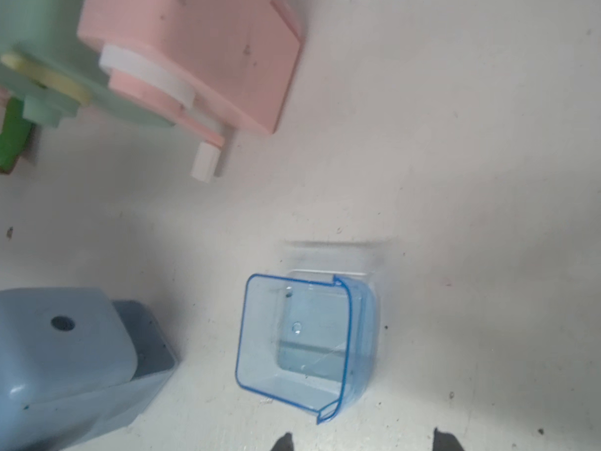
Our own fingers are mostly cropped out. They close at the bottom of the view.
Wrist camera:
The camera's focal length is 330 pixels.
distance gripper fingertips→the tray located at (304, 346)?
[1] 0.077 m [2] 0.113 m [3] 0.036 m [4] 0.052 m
1
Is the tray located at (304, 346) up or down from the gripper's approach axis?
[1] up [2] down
2
